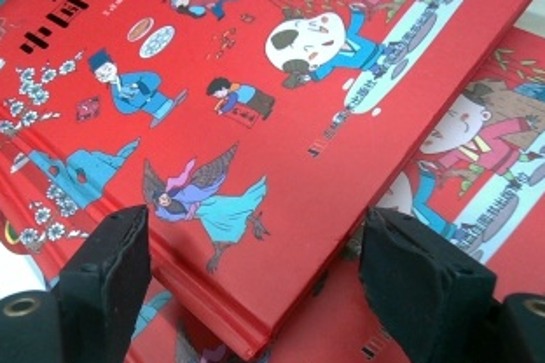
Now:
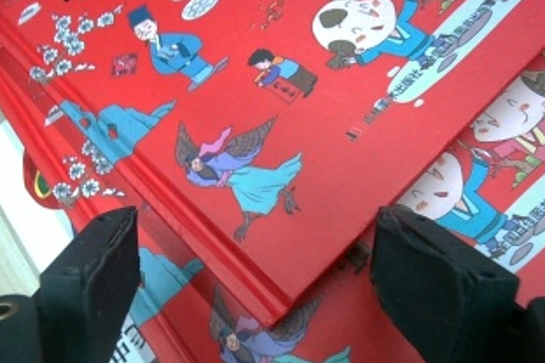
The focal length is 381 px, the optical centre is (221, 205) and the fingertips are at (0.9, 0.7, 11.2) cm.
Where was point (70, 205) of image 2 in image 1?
[37, 250]
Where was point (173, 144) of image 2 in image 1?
[140, 182]
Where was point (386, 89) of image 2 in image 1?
[343, 102]
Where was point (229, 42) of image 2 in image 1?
[187, 75]
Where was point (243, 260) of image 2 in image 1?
[217, 292]
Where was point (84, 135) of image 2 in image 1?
[53, 182]
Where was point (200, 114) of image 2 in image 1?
[163, 149]
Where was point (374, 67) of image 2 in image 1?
[329, 81]
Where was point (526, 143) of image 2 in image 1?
[469, 152]
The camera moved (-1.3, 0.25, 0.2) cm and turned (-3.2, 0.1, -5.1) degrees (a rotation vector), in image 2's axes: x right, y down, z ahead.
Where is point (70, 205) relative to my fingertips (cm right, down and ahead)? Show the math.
Same point in image 1: (37, 250)
Lens distortion: small
Without the rotation = (37, 250) rotated by (3.2, -0.1, 5.1) degrees = (35, 212)
Parallax in x = 35 - 70 = -35 px
Pixels from centre = 35 - 221 = -186 px
Depth = (focal length * move right - pixels from centre * move ahead) / parallax = (381 * (-1.3) - (-186) * 0.2) / (-35) = (-495.3 - (-37.2)) / (-35) = -458.1 / (-35) = 13.1 cm
Right of the camera = (x - centre x) * depth / focal length = (70 - 221) * 13.1 / 381 = -5.2 cm
Down from the camera = (y - centre y) * depth / focal length = (205 - 205) * 13.1 / 381 = 0.0 cm
From the fingertips = (right, down, depth) - fingertips = (-5.2, 0.0, 13.1) - (0.9, 0.7, 11.2) = (-6.1, -0.7, 1.9) cm
Between the fingers? no
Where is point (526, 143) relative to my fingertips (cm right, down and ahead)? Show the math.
Same point in image 1: (469, 152)
Lens distortion: small
Without the rotation = (469, 152) rotated by (3.2, -0.1, 5.1) degrees = (475, 153)
Parallax in x = 475 - 526 = -51 px
Pixels from centre = 475 - 221 = 254 px
Depth = (focal length * move right - pixels from centre * move ahead) / parallax = (381 * (-1.3) - 254 * 0.2) / (-51) = (-495.3 - 50.8) / (-51) = -546.1 / (-51) = 10.7 cm
Right of the camera = (x - centre x) * depth / focal length = (526 - 221) * 10.7 / 381 = 8.6 cm
Down from the camera = (y - centre y) * depth / focal length = (143 - 205) * 10.7 / 381 = -1.7 cm
From the fingertips = (right, down, depth) - fingertips = (8.6, -1.7, 10.7) - (0.9, 0.7, 11.2) = (7.7, -2.4, -0.5) cm
Between the fingers? no
